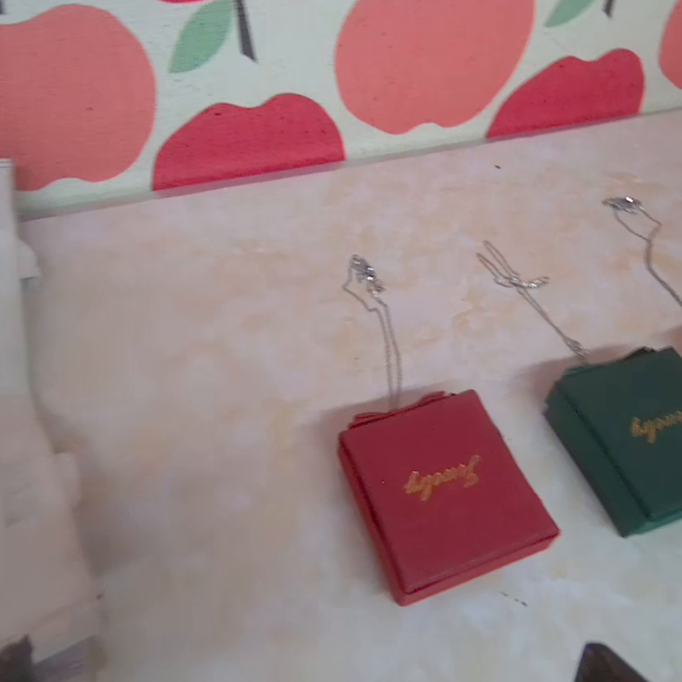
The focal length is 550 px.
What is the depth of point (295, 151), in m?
0.516
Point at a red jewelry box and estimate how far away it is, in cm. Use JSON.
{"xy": [446, 499], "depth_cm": 28.1}
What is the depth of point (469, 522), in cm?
27.4
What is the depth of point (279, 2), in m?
0.425
